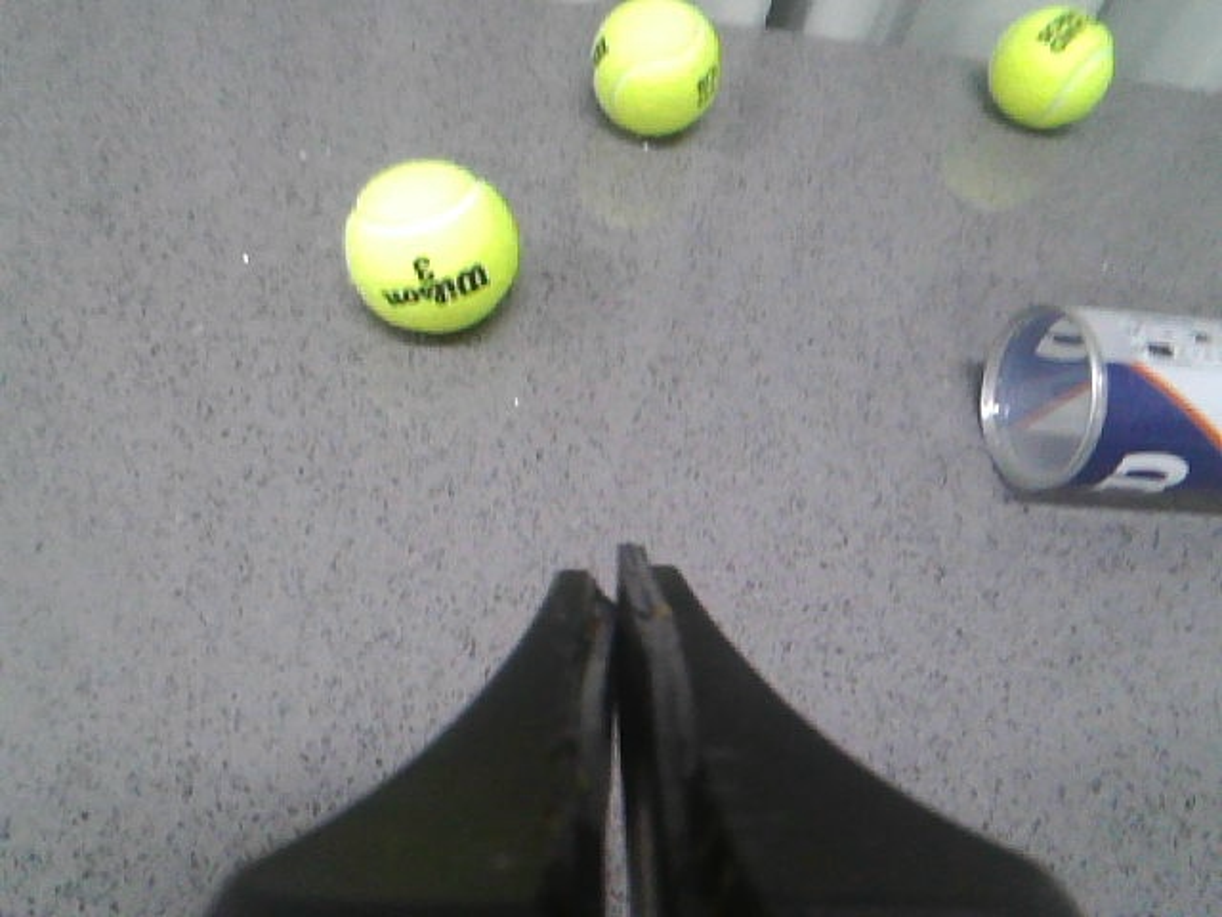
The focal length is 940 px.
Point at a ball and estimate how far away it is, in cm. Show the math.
Pixel: (430, 230)
Edges: (346, 247), (518, 247)
Span in pixels = 518 - 346 = 172 px
Actual span ≈ 6.4 cm
Depth = focal length · actual span / span in pixels = 940 · 6.4 / 172 = 35.0 cm
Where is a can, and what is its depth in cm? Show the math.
Pixel: (1100, 400)
Edges: (1099, 490), (1104, 310)
Span in pixels = √((1104 - 1099)² + (490 - 310)²) = 180 px
Actual span ≈ 6.8 cm
Depth = focal length · actual span / span in pixels = 940 · 6.8 / 180 = 35.5 cm
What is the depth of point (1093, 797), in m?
0.316
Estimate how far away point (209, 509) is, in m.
0.321
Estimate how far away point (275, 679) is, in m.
0.291
